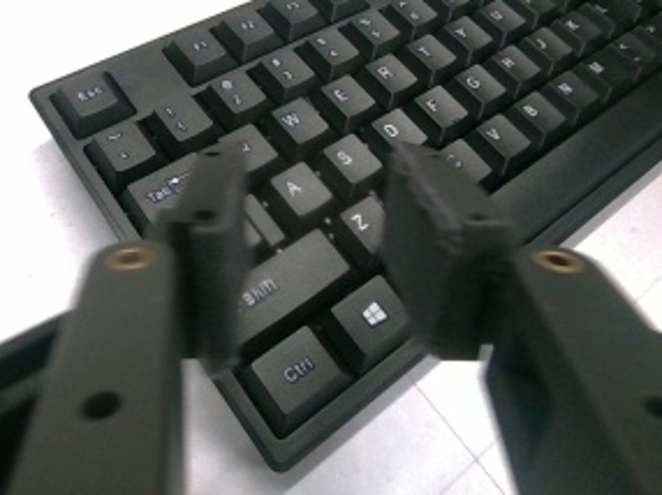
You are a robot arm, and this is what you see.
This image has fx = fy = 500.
> What's the actual width across the key at (295,378) (centimetres)? Roughly is fine. Return JSON.
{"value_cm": 2}
> Depth reading at the key at (295,378) (centimetres)? Roughly is fine. Return JSON.
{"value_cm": 12}
> How far off is the keyboard at (547,63) from the key at (295,378) (centimetres)? Roughly is fine. Return JSON.
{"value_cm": 14}
